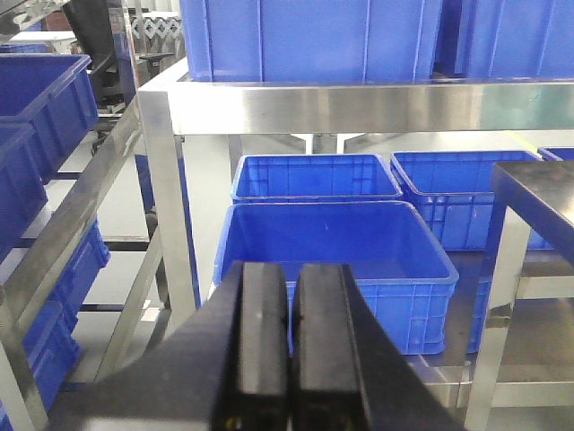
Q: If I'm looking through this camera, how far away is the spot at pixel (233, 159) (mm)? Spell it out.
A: one thousand three hundred twenty-six millimetres
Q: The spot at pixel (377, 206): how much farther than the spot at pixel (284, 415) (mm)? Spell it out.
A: nine hundred forty millimetres
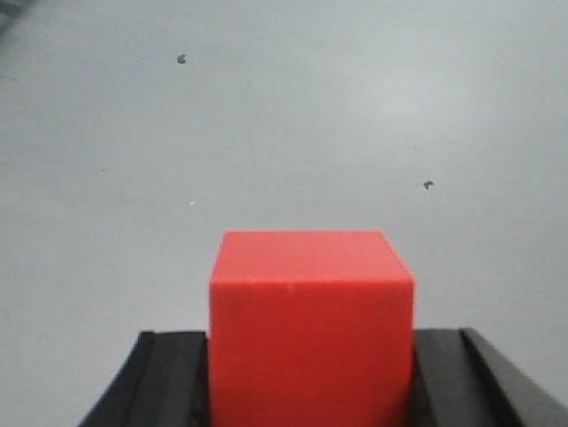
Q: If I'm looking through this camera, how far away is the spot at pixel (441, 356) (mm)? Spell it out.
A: one hundred three millimetres
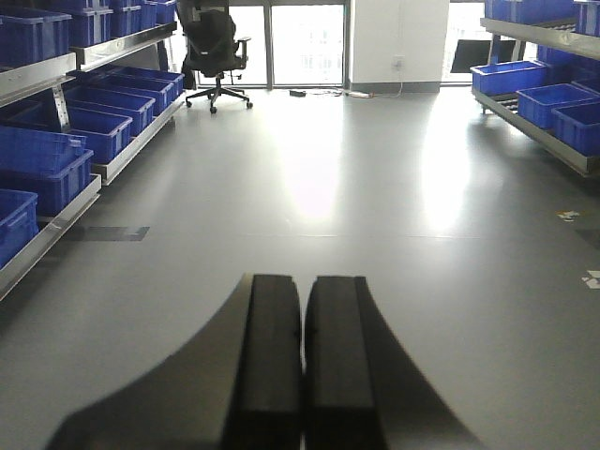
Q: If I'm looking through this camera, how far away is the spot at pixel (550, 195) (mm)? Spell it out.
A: two thousand four hundred fifty-one millimetres
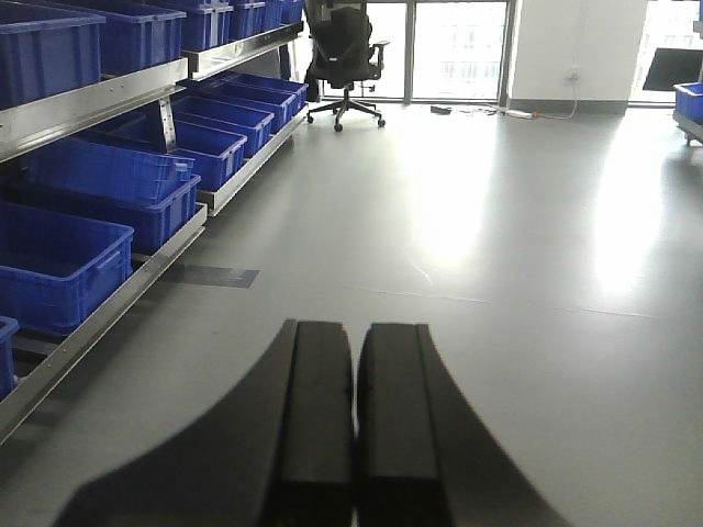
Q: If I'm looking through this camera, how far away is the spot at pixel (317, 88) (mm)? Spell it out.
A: four thousand two hundred eighty-six millimetres
